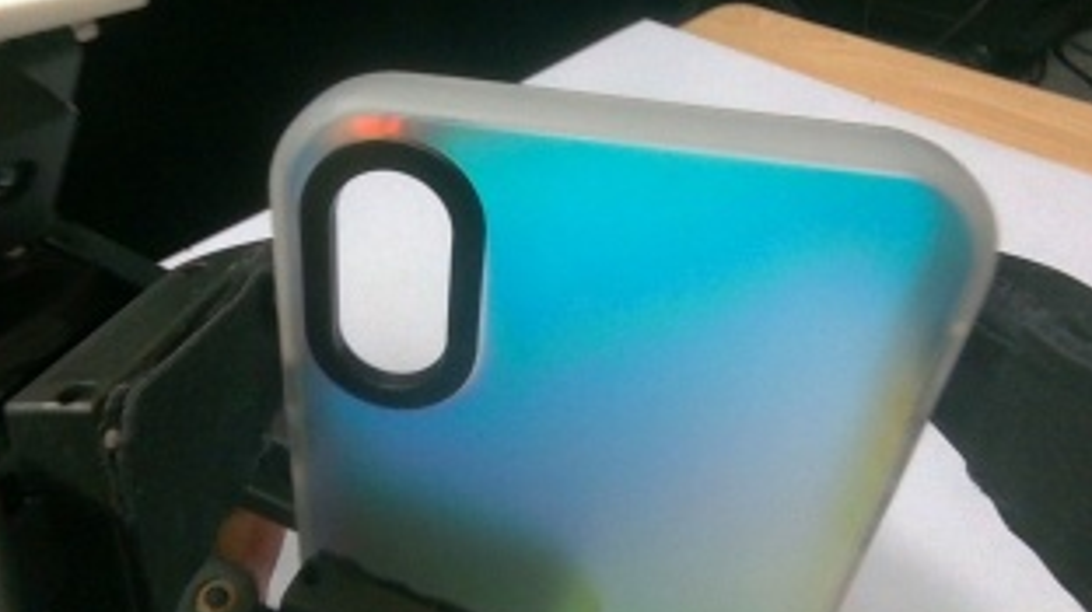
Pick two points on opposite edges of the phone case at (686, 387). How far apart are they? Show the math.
Actual span ~ 6.7 cm
Endpoints: (282, 342), (926, 414)
Apparent span = sqrt((926 - 282)**2 + (414 - 342)**2) = 648 px
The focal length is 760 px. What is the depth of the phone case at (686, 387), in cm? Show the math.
Depth = focal length * actual span / apparent span = 760 * 6.7 / 648 = 7.9 cm
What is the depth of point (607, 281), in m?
0.073
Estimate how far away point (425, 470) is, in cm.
8.6
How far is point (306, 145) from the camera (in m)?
0.070
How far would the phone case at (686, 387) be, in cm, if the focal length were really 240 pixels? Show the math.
Depth = focal length * actual span / apparent span = 240 * 6.7 / 648 = 2.5 cm
